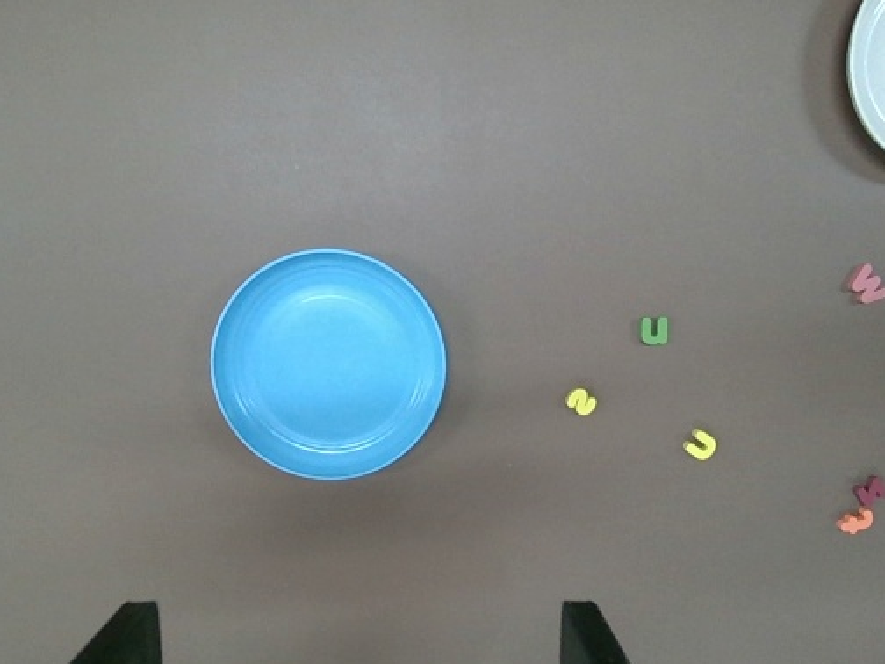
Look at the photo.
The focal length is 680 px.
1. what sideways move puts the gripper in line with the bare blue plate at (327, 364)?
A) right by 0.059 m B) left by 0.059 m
B)
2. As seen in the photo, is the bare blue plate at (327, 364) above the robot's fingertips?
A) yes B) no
A)
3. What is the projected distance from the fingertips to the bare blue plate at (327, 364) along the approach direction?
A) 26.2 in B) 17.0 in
B)
